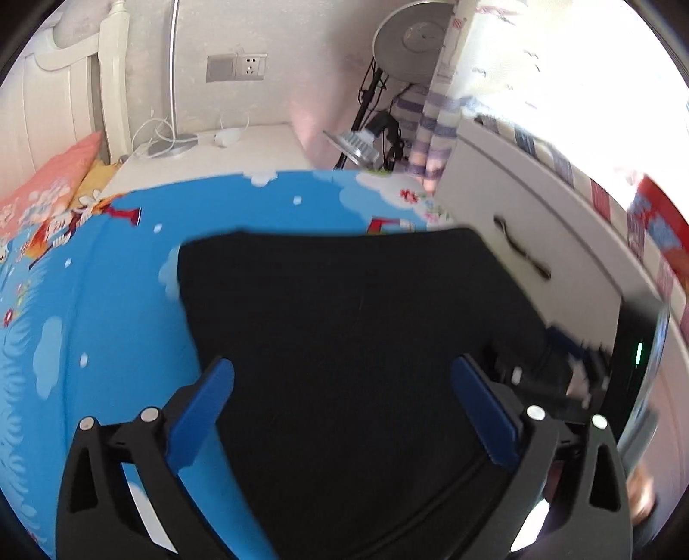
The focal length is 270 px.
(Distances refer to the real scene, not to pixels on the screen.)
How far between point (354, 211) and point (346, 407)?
0.29 meters

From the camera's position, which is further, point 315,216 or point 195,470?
point 315,216

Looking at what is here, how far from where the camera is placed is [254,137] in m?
0.61

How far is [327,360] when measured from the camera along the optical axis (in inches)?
6.78

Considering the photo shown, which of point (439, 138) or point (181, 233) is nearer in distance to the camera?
point (181, 233)

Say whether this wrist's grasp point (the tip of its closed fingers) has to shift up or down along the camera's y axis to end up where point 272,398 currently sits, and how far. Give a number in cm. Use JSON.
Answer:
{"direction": "down", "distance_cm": 3.4}

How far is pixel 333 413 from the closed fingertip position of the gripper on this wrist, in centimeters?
5.1

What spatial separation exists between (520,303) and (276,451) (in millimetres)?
249

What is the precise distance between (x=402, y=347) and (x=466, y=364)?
91 mm

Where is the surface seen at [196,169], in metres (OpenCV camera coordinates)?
(-0.309, -0.253, 0.468)

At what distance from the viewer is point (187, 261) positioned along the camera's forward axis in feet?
0.59

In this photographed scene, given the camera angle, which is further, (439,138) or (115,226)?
(439,138)

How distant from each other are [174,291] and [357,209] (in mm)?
276

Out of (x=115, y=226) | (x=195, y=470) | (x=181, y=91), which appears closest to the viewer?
(x=195, y=470)

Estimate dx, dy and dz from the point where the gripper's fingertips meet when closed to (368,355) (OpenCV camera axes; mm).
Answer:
(18, 11, 48)

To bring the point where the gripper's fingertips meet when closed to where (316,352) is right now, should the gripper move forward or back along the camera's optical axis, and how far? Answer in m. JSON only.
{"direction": "forward", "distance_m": 0.043}

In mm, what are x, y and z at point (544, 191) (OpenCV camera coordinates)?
(263, -126, 259)

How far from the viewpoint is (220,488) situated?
140 mm

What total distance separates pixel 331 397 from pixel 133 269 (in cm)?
27.2

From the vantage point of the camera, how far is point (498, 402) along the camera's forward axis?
0.07 m

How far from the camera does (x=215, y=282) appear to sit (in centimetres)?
17.7

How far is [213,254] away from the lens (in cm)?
18.1

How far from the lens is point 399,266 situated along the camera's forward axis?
217 mm

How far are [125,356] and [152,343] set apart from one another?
0.112 feet

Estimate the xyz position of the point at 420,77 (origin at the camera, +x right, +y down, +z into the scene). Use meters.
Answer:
(0.205, -0.554, 0.520)

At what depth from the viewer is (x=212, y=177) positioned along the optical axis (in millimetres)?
388

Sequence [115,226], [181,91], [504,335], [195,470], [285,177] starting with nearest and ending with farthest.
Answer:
[195,470]
[504,335]
[115,226]
[285,177]
[181,91]
